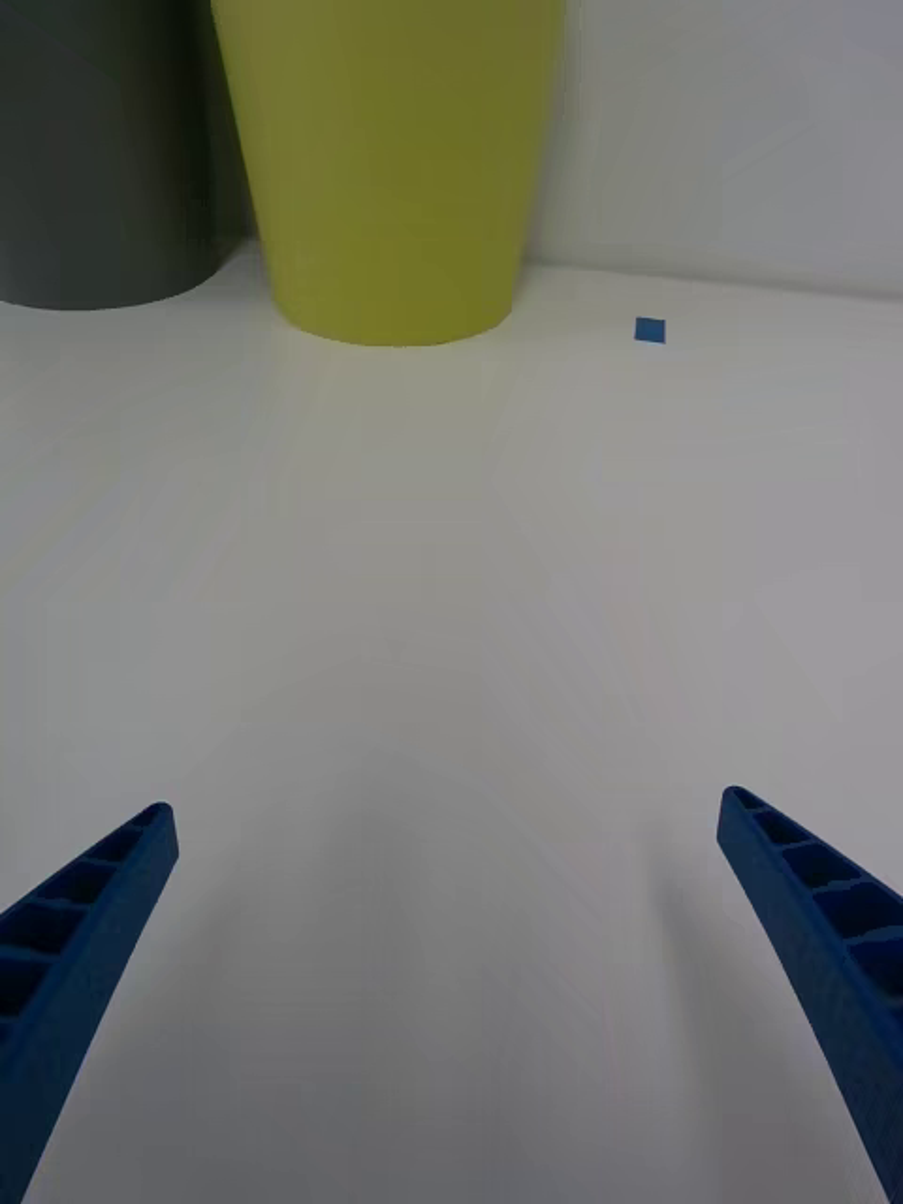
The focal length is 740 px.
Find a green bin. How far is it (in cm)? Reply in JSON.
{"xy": [390, 160], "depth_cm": 36.6}
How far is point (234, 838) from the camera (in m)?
0.201
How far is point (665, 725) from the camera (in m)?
0.237
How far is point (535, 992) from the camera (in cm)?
17.5
